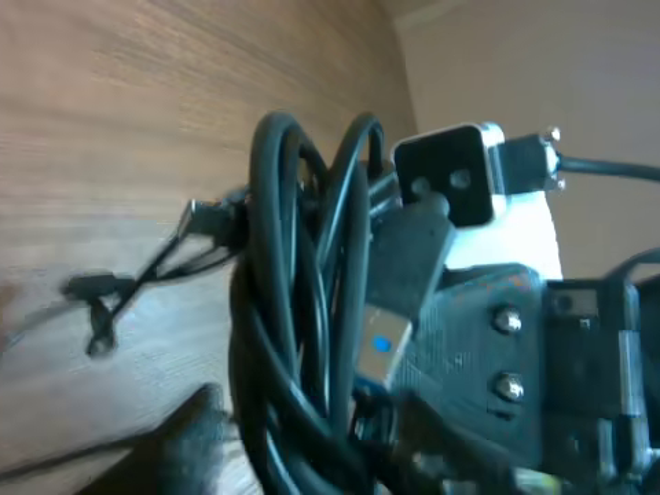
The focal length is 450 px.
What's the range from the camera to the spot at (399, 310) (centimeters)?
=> 12.7 centimeters
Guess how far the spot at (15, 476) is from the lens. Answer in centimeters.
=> 19.1 centimeters
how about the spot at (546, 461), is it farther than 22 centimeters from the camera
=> Nope
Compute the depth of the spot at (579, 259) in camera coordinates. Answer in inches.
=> 31.5 inches
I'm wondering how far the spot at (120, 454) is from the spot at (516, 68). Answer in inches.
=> 33.6 inches
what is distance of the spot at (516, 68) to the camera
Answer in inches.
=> 32.1 inches
